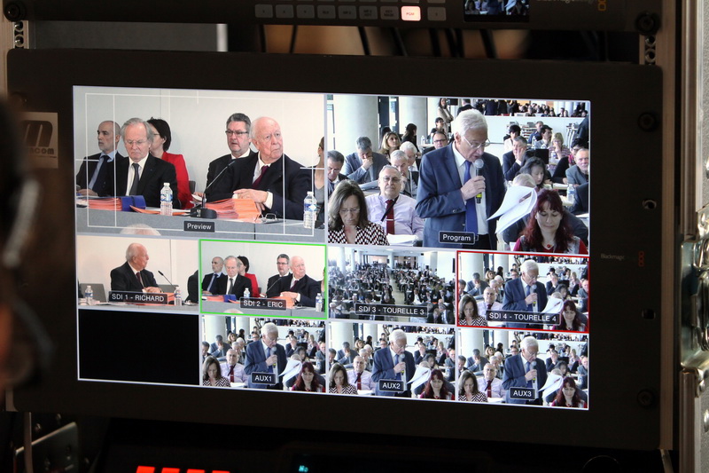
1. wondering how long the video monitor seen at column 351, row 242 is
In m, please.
About 0.440 meters
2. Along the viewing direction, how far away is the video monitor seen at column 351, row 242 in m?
About 1.022 meters
